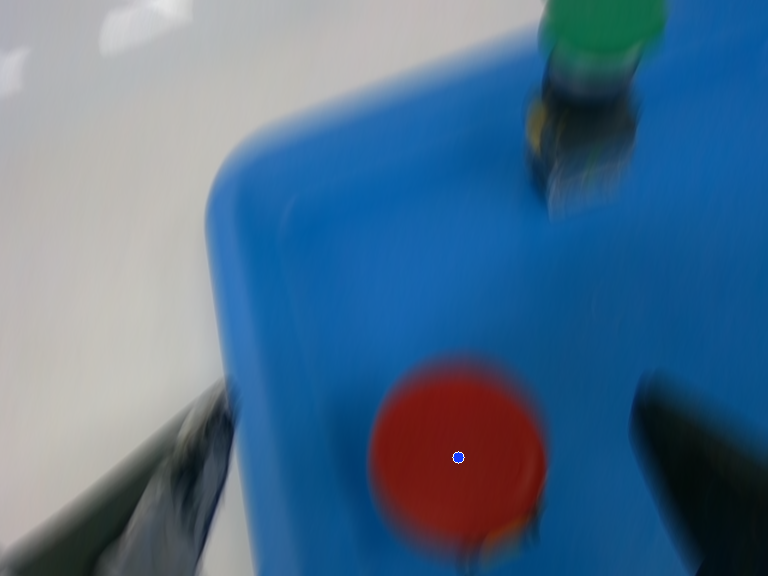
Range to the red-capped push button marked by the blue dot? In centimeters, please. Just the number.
10

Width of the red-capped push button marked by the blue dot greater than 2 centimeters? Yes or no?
Yes.

